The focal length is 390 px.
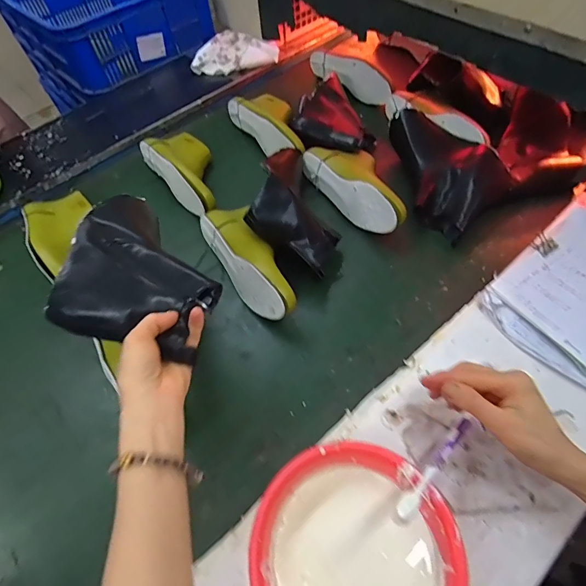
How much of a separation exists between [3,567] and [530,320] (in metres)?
0.735

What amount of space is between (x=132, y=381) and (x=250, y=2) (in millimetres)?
1055

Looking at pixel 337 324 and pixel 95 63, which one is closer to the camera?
pixel 337 324

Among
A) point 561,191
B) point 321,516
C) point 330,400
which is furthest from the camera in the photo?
point 561,191

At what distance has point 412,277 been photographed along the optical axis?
2.113ft

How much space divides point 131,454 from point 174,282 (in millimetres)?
185

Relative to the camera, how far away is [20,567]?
18.17 inches

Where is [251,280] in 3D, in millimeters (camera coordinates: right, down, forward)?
(-62, -19, 577)

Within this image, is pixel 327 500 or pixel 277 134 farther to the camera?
pixel 277 134

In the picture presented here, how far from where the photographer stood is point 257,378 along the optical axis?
57.3cm

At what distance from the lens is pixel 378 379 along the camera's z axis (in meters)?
0.545

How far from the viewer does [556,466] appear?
0.359m

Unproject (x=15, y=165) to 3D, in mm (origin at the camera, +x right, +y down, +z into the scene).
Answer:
(-595, -275, 835)

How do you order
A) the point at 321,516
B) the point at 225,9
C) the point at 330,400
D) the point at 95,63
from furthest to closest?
the point at 225,9 > the point at 95,63 > the point at 330,400 > the point at 321,516

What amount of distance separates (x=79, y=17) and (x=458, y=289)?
1540 millimetres

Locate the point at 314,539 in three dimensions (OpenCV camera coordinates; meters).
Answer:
(0.022, 0.254, 0.401)

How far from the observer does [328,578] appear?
0.384m

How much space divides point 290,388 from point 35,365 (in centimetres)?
51.8

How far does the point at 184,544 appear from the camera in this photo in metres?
0.298

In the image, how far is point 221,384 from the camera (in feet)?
1.897

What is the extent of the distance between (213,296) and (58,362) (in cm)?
49.4

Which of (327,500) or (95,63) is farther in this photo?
(95,63)

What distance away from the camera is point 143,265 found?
1.434ft
